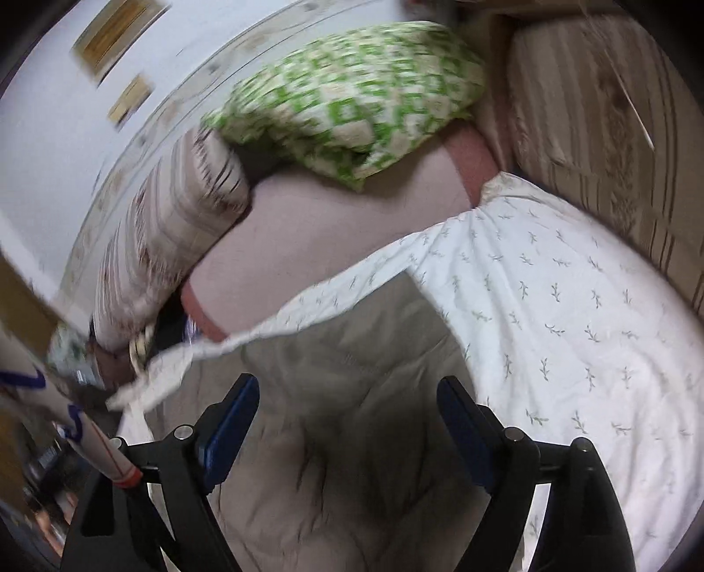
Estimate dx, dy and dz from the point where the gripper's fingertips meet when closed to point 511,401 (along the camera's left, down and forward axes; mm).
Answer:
(-168, 65, 101)

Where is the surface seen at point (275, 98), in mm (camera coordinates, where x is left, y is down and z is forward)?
(110, -311, 314)

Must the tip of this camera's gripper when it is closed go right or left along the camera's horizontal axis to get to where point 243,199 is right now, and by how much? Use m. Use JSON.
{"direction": "left", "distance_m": 0.215}

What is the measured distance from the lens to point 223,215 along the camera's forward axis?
0.50 m

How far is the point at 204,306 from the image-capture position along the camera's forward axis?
589mm

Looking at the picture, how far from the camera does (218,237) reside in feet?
1.79

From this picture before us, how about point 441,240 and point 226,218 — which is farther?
point 226,218

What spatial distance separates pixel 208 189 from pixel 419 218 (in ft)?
1.34

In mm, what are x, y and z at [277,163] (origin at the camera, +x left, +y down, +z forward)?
(175, -346, 595)

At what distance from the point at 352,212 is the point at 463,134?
273mm

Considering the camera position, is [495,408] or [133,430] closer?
[495,408]

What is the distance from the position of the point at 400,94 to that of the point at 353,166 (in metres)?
0.14

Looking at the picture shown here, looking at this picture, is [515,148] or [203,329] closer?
[515,148]

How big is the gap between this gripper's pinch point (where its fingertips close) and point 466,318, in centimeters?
24.3

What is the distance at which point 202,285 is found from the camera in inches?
22.61

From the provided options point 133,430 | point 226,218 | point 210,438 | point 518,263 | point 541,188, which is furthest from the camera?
point 133,430

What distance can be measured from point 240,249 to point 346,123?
0.35 meters

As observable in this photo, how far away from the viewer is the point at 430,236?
461 millimetres

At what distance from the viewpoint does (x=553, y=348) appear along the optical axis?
0.23 metres

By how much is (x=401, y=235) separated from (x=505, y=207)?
8.20 inches

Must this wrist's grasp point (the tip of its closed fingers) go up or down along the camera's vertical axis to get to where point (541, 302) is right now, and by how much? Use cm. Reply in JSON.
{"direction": "up", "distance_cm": 3.7}

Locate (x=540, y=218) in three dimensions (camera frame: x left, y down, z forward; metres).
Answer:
(-0.311, -0.136, 0.339)

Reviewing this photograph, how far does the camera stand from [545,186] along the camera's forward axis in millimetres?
364

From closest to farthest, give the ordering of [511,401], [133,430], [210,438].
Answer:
1. [210,438]
2. [511,401]
3. [133,430]

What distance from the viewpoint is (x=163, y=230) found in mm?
468

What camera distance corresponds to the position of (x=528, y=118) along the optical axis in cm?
30.9

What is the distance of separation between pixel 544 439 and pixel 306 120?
0.48 m
